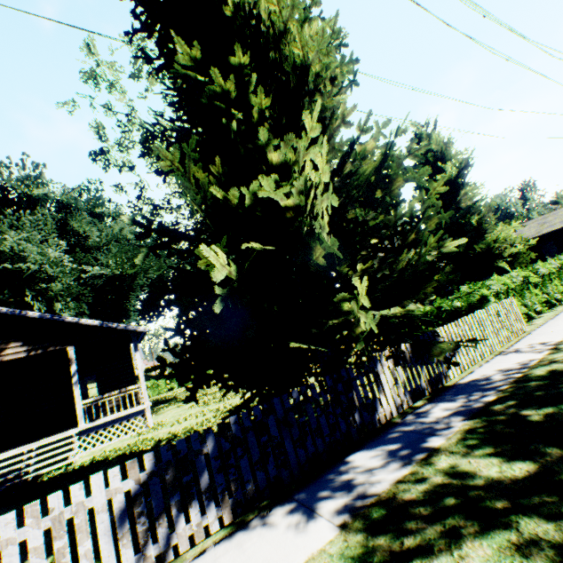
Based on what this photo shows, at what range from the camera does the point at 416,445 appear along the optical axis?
4.31 meters

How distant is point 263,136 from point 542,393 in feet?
21.4

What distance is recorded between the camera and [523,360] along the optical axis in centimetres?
669

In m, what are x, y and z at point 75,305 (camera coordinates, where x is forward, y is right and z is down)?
(27.08, -19.61, 2.33)

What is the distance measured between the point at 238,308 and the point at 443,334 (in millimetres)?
5374

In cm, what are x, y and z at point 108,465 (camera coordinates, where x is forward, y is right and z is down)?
(874, -533, 568)

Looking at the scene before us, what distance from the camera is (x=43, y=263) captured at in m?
23.9

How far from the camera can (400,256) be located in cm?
507

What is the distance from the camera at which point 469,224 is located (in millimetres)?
5544

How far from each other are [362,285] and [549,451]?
9.24 ft

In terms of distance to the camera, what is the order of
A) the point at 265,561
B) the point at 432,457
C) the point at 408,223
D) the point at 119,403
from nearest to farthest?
the point at 265,561, the point at 432,457, the point at 408,223, the point at 119,403

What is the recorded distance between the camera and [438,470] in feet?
11.6

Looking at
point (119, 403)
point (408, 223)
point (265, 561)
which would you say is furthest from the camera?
point (119, 403)

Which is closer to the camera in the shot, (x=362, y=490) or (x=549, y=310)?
(x=362, y=490)

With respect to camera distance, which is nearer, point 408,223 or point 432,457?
point 432,457

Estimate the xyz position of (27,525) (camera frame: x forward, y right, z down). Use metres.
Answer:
(2.93, -2.62, 2.52)

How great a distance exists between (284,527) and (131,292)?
3605 centimetres

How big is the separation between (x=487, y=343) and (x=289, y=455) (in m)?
7.18

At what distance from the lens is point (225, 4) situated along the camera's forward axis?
22.0ft

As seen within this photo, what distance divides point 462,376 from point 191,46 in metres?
11.0

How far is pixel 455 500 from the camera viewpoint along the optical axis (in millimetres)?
2947

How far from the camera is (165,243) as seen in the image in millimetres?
5439

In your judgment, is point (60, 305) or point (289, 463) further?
point (60, 305)
